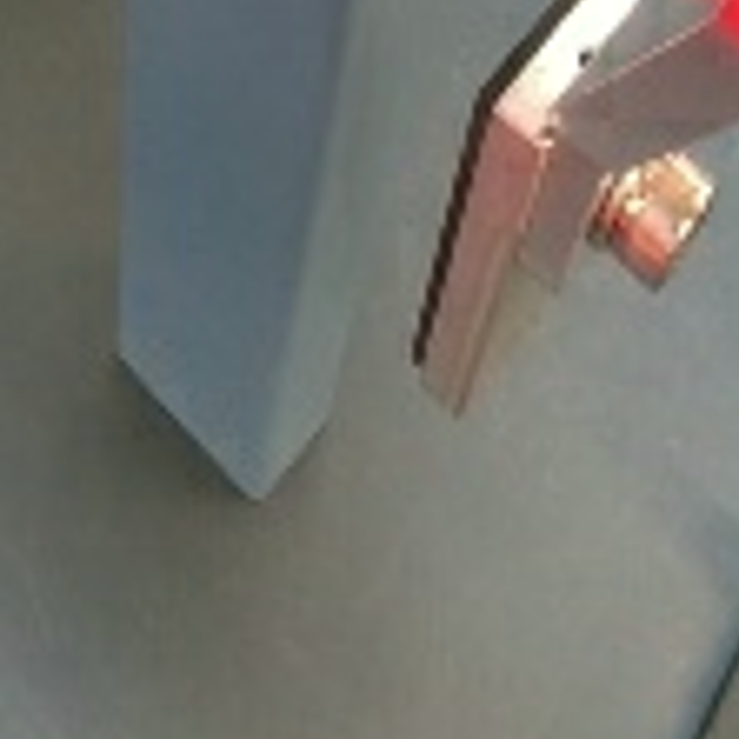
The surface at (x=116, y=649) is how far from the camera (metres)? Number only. 0.175
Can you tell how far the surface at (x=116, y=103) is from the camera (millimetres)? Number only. 232
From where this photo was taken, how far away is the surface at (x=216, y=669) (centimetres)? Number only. 17.8
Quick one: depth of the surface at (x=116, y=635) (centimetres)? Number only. 17.6
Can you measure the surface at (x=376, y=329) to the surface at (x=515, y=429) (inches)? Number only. 1.2
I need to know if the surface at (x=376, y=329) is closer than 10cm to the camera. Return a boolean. False
